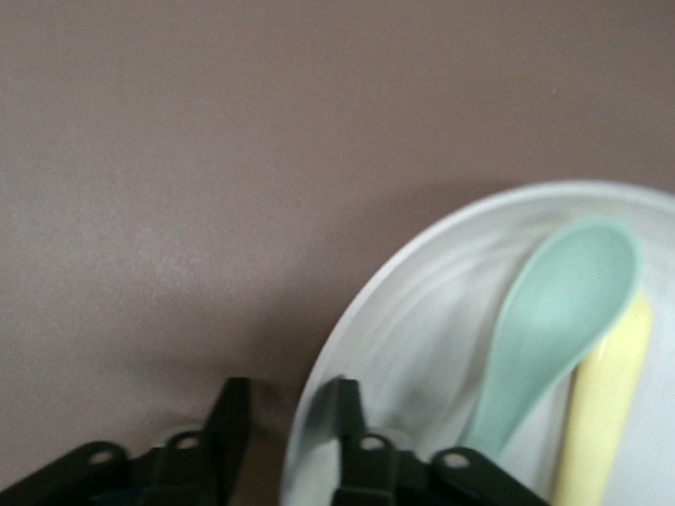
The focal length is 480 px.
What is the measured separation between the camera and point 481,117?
0.191 meters

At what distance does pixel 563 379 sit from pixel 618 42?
0.143 metres

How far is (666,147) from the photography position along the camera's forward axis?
0.661ft

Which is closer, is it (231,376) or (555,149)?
(231,376)

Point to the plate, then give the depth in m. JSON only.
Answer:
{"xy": [415, 313], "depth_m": 0.165}

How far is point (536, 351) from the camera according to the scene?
16.7 cm

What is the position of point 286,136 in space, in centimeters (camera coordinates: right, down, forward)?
(-1.9, -4.3, 17.7)

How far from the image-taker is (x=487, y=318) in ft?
0.550

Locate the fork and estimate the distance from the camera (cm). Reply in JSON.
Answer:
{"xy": [602, 425], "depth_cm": 16.5}

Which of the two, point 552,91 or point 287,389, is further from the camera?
point 552,91

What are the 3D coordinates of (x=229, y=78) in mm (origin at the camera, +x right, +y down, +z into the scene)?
(-40, -65, 177)

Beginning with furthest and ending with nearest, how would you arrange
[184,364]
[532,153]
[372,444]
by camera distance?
[532,153] → [184,364] → [372,444]

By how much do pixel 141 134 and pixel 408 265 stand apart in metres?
0.105

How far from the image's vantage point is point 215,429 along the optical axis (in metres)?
0.127

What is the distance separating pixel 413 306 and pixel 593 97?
0.120m

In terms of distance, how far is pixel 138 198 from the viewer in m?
0.165

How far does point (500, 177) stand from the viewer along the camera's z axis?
18.8 centimetres

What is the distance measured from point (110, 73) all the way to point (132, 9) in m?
0.027

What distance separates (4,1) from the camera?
0.167 metres
